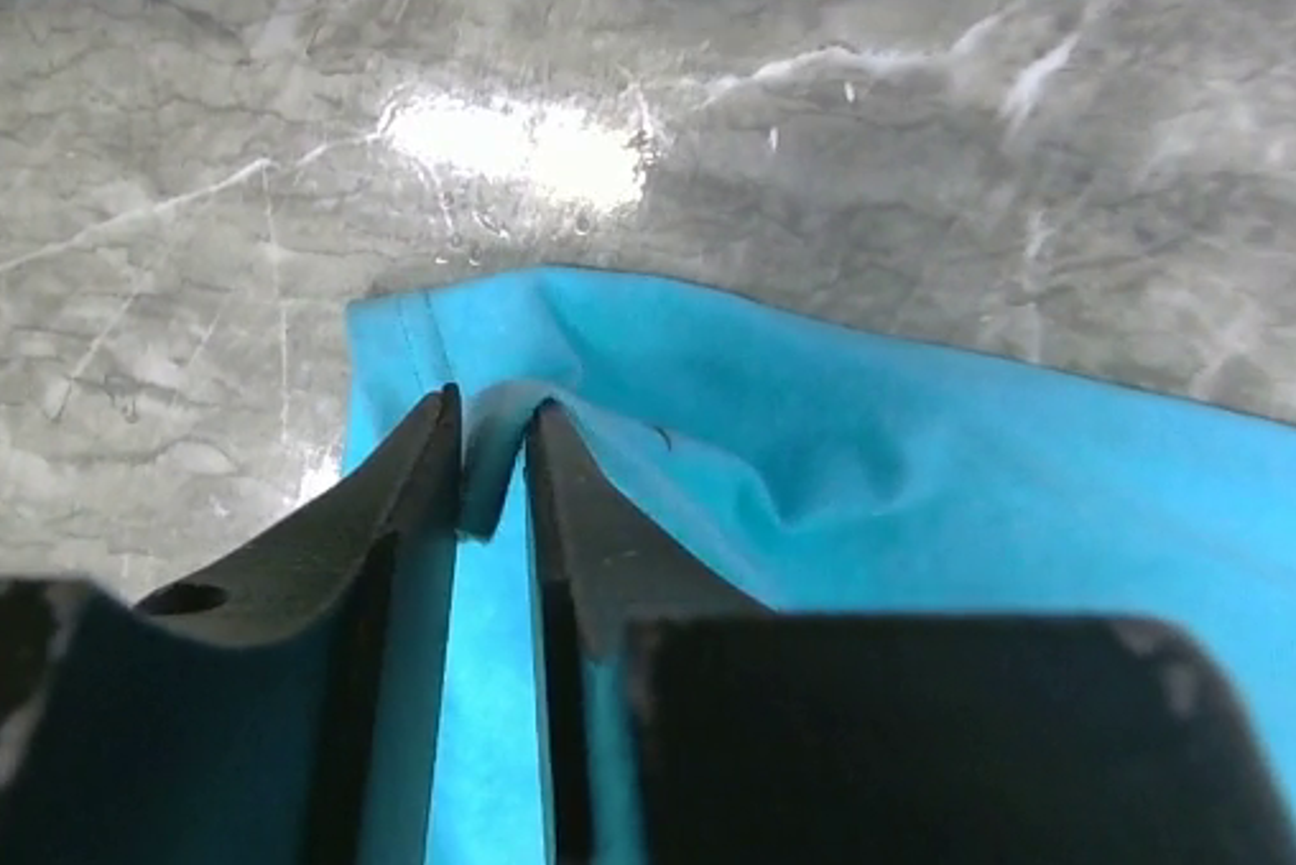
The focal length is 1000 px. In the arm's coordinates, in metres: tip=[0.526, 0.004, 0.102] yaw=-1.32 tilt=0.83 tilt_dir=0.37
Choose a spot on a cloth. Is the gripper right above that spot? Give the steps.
Cloth: pixel (850, 470)
Going straight down, the gripper lands at: (496, 415)
Gap right in the image: about 0.066 m
Gap up in the image: about -0.023 m
Image right, in the arm's axes = (cos(yaw), sin(yaw)) = (cos(-1.32), sin(-1.32)) = (0.248, -0.969)
Image up, in the arm's axes = (-sin(yaw), cos(yaw)) = (0.969, 0.248)
Move = gap right * image right + gap up * image up = 0.066 * (0.248, -0.969) + (-0.023) * (0.969, 0.248) = (-0.006, -0.070) m
Goal = tip + move = (0.526, 0.004) + (-0.006, -0.070) = (0.520, -0.066) m
Distance to move = sqrt((-0.006)^2 + (-0.070)^2) = 0.070 m
Lined up (within 0.02 m)? 0.070 >= 0.02, so no
